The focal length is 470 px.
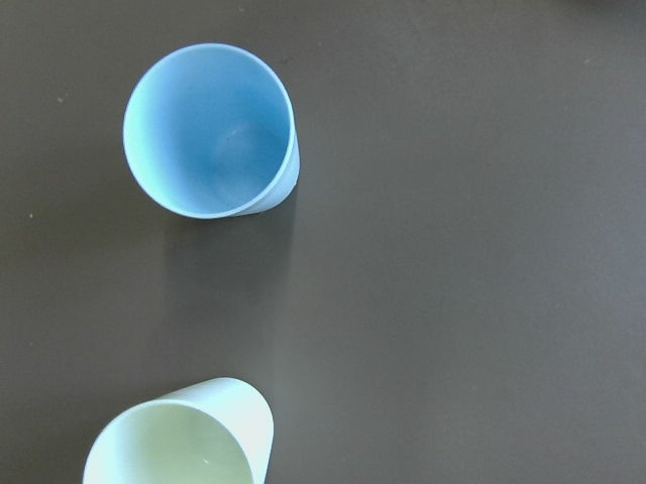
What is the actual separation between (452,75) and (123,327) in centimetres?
25.0

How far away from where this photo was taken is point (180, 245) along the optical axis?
287 millimetres

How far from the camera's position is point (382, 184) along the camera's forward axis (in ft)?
0.905

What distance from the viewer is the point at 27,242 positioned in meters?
0.297

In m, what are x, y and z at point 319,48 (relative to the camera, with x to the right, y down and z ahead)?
(-0.003, -0.117, 0.284)

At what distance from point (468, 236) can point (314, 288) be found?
0.095m

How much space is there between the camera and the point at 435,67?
0.276m

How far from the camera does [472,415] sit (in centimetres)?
26.4

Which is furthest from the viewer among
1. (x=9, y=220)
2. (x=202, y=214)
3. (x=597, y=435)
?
(x=9, y=220)

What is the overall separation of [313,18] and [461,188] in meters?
0.137

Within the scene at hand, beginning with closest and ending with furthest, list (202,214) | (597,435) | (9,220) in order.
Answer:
1. (202,214)
2. (597,435)
3. (9,220)

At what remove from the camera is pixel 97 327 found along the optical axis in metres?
0.289

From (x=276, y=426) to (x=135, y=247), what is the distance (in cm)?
13.8

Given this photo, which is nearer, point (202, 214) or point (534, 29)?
point (202, 214)

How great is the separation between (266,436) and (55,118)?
23.7 centimetres

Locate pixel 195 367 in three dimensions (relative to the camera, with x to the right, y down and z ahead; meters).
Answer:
(-0.078, 0.077, 0.282)

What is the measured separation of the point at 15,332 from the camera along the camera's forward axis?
29.5 cm

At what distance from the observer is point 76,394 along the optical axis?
11.37 inches

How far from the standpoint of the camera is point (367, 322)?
27.3 centimetres

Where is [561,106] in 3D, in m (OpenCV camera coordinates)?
(0.136, -0.077, 0.267)

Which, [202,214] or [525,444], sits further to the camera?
[525,444]

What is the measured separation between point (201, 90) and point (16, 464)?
259 mm
